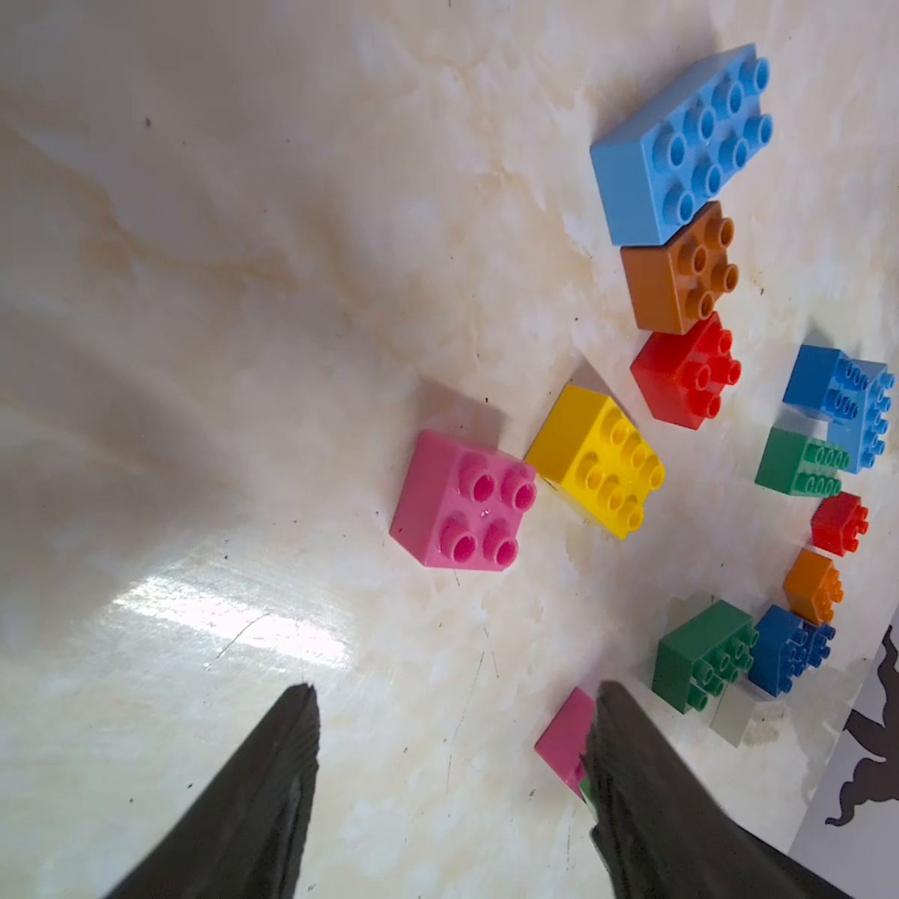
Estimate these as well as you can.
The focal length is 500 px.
The forward distance from the fingertips along the gripper's pointing direction to the small pink brick @ 470,491 is 1.7 in.
In the eye-in-hand camera, the up/down gap between the gripper's aim and the small pink brick @ 470,491 is 0.7 in up.
Lining up the fingers on the yellow brick @ 590,454 means moving them 1.8 in to the right and 0.4 in up.
The lateral move that lines the hand up with the green brick @ 706,653 is 5.2 in to the right.
Relative to the camera, the green brick @ 706,653 sits at a depth of 10.1 in.
